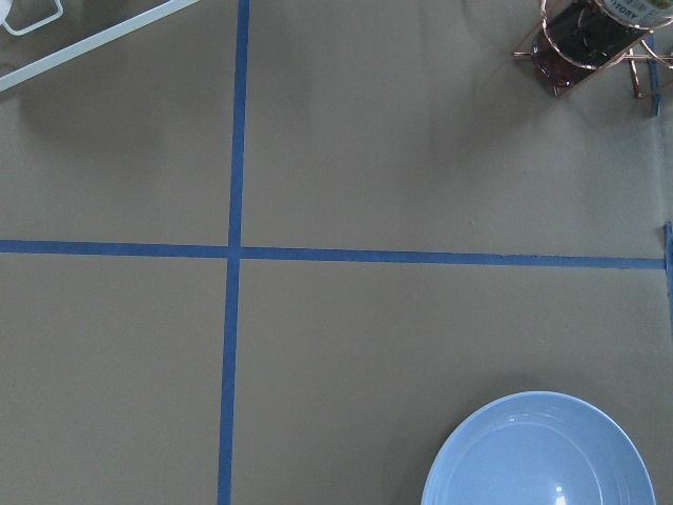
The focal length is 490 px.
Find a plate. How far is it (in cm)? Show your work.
Pixel: (536, 447)
Opposite edges: (442, 448), (634, 448)
Apparent span = 634 - 442 = 192 px
Real span: about 15.2 cm
Distance from the camera = focal length * real span / apparent span = 490 * 15.2 / 192 = 38.8 cm
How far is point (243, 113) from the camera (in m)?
0.419
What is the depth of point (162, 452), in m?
0.376
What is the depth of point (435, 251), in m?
0.427
